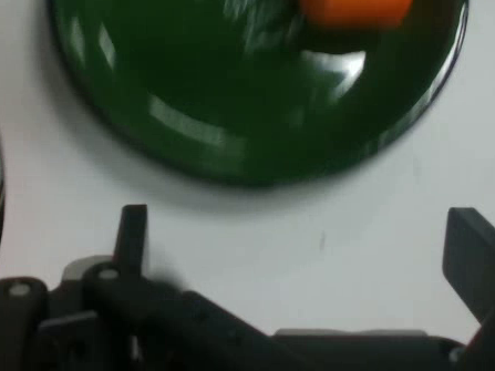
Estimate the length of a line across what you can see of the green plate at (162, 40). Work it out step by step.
Real size ≈ 23.0 cm
Opposite edges: (50, 13), (467, 13)
Size in the image = 467 − 50 = 417 px
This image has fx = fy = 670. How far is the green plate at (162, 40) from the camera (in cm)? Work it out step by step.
Distance from the camera = focal length × real size / size in the image = 670 × 23.0 / 417 = 37.0 cm
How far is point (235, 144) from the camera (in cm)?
35.5
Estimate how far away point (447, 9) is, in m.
0.375
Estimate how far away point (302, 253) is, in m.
0.356
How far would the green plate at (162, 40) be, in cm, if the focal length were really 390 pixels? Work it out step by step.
Distance from the camera = focal length × real size / size in the image = 390 × 23.0 / 417 = 21.5 cm
